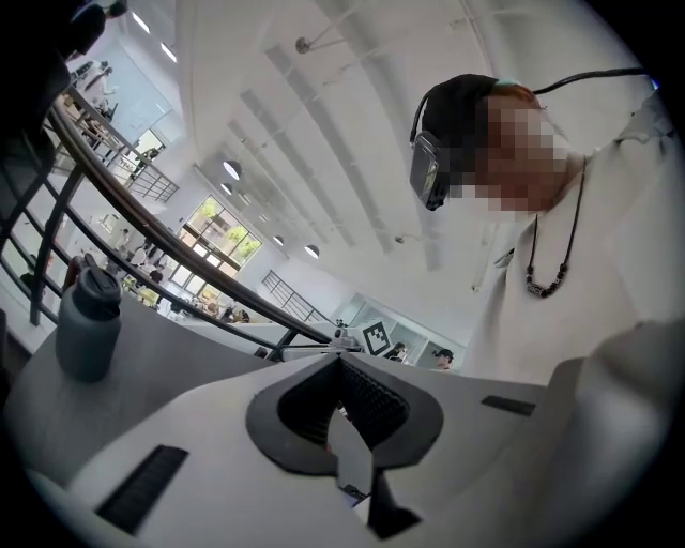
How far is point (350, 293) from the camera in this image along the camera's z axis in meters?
5.023

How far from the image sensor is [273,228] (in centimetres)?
608.2

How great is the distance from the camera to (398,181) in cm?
235.7

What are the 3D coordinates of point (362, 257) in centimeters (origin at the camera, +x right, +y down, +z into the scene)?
(60.7, -53.0, 497.5)

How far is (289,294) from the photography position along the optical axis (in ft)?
17.329

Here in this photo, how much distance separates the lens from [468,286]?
10.207 ft

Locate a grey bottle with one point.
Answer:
[89,322]

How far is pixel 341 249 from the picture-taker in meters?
5.361

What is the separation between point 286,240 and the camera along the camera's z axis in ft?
21.095

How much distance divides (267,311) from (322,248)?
5211 millimetres

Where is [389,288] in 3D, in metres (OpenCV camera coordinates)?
(1.254, 0.382, 4.279)

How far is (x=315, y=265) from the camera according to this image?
6.030 metres

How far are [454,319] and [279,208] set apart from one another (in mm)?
6090
